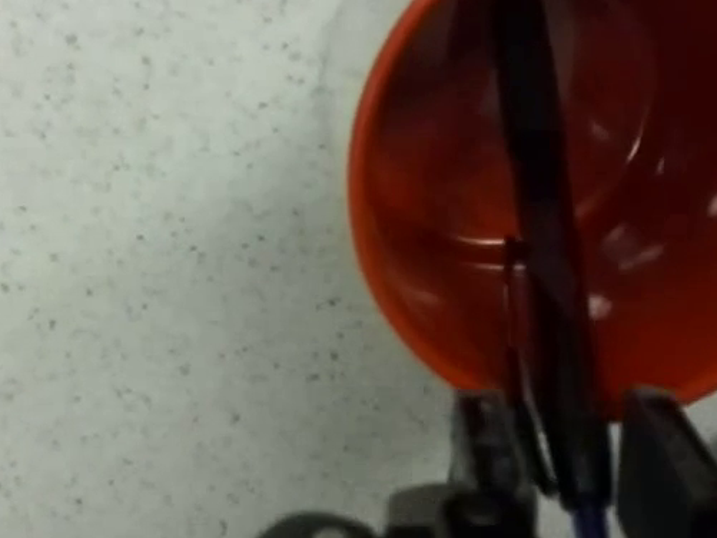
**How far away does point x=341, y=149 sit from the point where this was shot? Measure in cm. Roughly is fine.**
roughly 26 centimeters

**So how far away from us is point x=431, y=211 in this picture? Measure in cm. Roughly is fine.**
roughly 25 centimeters

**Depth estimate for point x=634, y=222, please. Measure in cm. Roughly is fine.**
roughly 24 centimeters

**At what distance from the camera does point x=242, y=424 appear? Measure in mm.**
roughly 278 millimeters

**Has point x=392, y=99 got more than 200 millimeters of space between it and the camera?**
yes

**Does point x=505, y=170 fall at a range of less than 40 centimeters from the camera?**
yes

